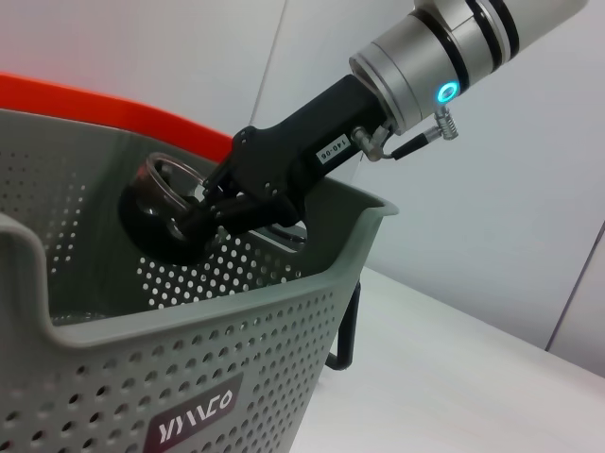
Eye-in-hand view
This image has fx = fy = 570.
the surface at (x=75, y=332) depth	6.5 inches.
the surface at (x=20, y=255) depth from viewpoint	5.5 inches.
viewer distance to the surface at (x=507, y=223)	36.1 inches.
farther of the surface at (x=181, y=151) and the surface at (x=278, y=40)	The surface at (x=278, y=40).
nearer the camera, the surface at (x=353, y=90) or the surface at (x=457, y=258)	The surface at (x=353, y=90).
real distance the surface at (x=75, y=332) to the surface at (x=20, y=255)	1.4 inches.
